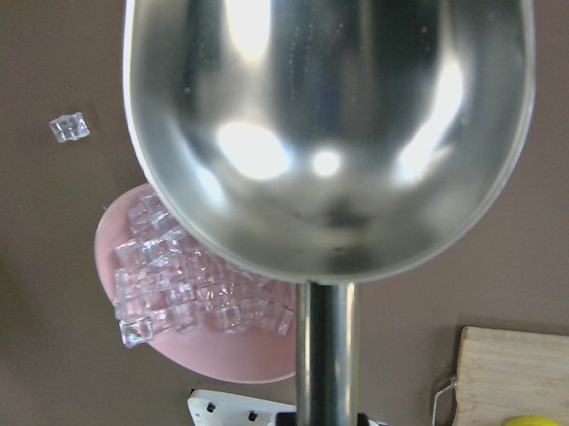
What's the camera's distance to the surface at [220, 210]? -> 10.5 cm
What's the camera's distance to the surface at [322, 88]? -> 11.6 cm
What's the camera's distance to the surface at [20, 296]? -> 58.7 cm
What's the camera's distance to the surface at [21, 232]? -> 51.0 cm
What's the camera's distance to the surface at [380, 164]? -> 11.2 cm
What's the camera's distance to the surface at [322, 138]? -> 11.5 cm
